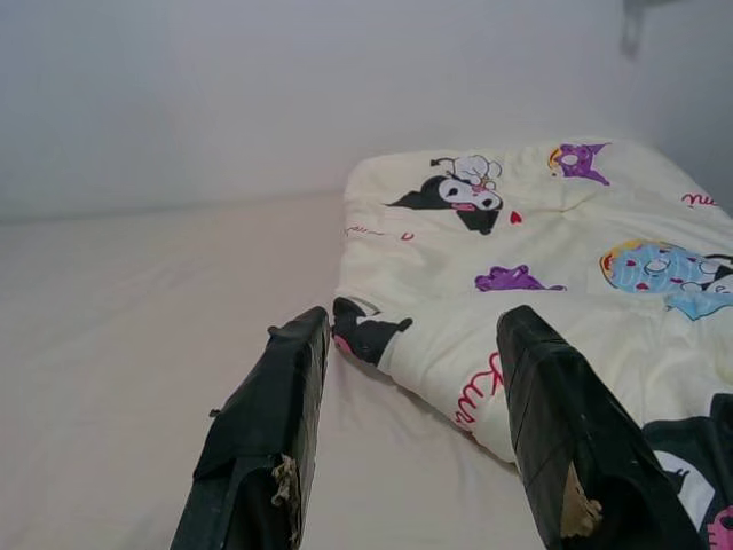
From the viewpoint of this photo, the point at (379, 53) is 0.88 m away.
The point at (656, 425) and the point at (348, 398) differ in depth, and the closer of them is the point at (656, 425).
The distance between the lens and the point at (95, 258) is 0.96 m.
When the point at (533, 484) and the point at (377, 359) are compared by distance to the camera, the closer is the point at (533, 484).
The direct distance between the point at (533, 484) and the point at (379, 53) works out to 0.92 m.
